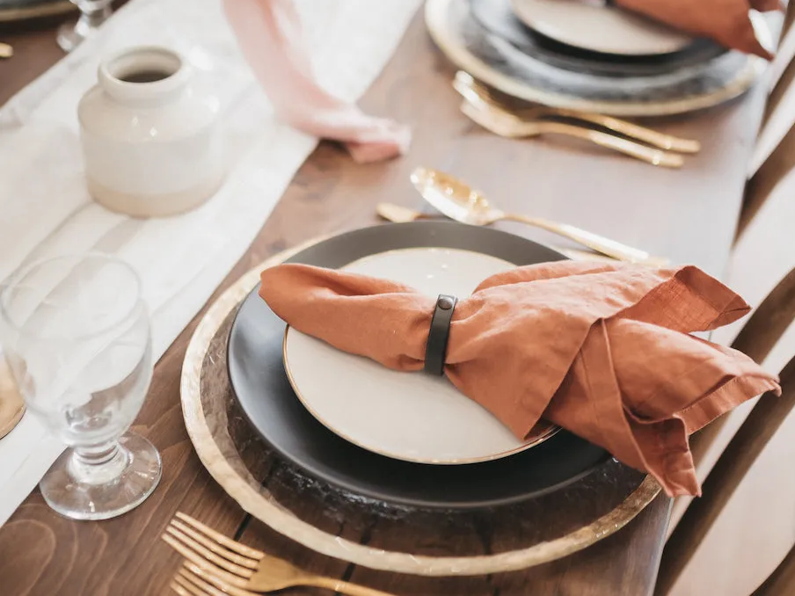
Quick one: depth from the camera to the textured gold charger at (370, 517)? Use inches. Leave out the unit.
37.1
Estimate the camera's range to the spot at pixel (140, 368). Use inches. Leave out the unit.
36.5
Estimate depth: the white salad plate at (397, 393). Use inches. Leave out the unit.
39.2
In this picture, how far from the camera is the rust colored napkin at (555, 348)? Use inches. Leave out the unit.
37.8
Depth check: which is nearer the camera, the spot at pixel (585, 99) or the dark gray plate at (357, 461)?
dark gray plate at (357, 461)
